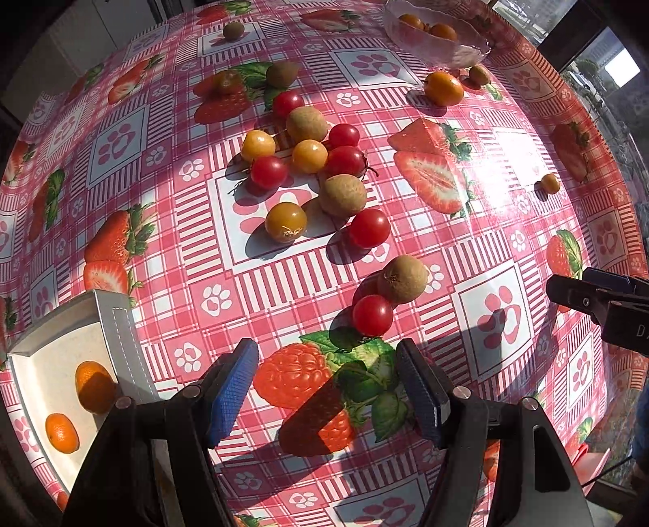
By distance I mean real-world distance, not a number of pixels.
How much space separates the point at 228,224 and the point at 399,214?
11.0cm

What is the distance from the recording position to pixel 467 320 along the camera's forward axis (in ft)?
0.487

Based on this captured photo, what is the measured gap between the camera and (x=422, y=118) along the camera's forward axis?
0.167 metres

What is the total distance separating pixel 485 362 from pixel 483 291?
0.168 ft

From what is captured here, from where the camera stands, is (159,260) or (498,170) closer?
(159,260)

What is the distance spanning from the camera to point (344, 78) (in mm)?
170

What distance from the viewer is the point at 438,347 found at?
14.6cm

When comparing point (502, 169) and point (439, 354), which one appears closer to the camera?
point (439, 354)

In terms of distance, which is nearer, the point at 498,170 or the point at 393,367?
the point at 393,367

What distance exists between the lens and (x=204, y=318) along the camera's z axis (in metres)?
0.137

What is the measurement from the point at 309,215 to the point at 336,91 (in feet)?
0.391

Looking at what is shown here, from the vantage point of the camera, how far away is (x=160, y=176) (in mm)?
145

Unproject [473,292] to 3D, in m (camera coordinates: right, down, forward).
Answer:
(0.101, 0.011, 0.151)

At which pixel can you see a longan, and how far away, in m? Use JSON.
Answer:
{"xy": [402, 279], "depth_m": 0.125}

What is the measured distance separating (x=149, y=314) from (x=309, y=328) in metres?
0.108

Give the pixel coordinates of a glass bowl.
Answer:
(440,41)

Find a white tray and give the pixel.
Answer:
(49,365)

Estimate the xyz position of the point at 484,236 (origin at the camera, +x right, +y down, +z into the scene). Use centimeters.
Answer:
(11.7, -3.0, 15.8)

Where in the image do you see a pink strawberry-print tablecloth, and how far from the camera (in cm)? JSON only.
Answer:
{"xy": [495, 227], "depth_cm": 16.1}

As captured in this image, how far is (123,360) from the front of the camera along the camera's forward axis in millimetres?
104

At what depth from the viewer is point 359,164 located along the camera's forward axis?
0.139m
